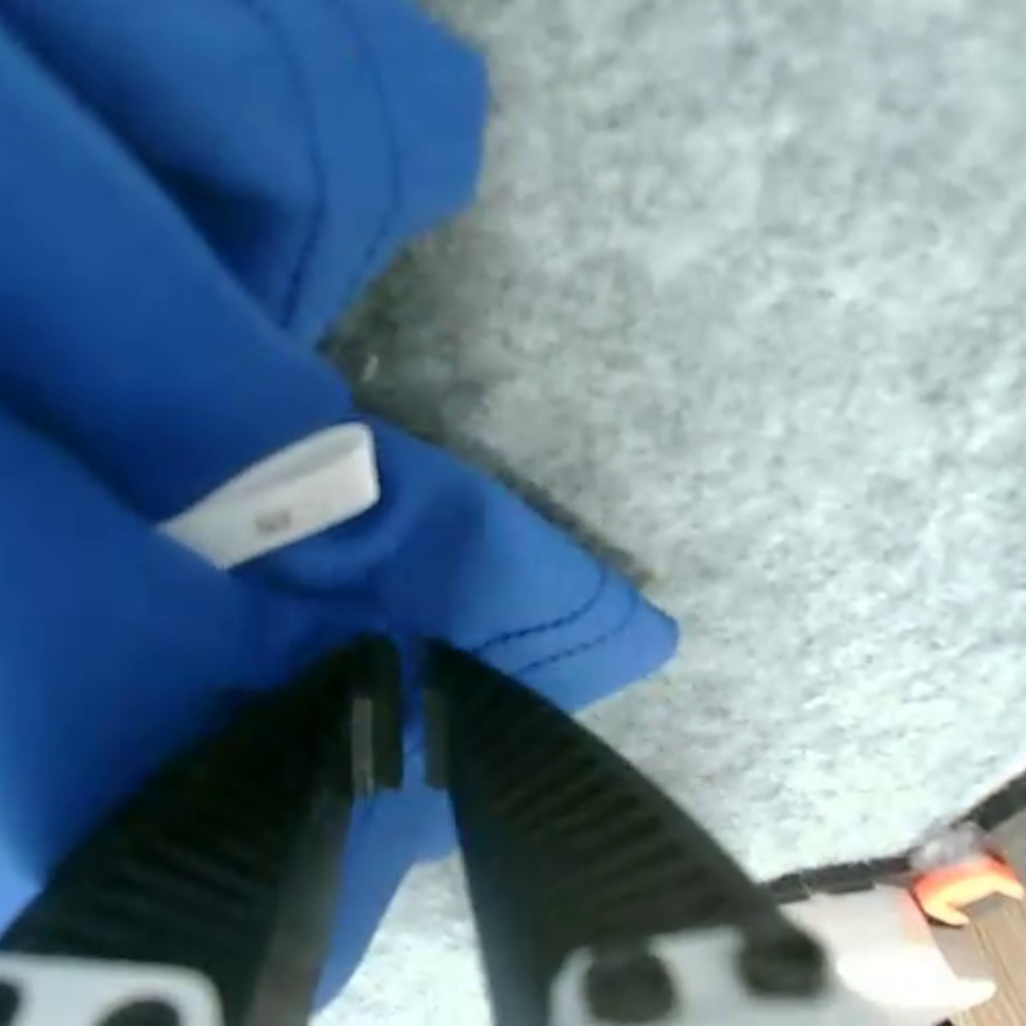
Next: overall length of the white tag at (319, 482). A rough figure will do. 2 cm
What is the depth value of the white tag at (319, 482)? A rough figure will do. 10 cm
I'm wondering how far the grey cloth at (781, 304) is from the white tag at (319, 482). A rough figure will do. 5 cm
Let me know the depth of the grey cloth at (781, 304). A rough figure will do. 10 cm
